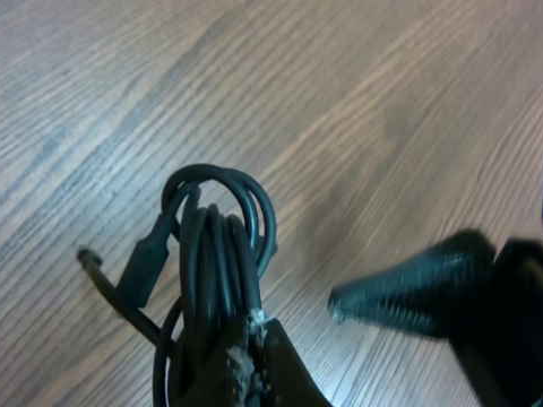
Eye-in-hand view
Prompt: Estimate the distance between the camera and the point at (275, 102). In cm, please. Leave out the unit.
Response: 31.5

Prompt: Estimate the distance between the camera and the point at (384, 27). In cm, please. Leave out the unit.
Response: 37.6

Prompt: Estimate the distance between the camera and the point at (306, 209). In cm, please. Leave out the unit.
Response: 31.4

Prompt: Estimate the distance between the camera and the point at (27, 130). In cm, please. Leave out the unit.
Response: 23.9

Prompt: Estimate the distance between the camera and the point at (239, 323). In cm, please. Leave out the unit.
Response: 8.6

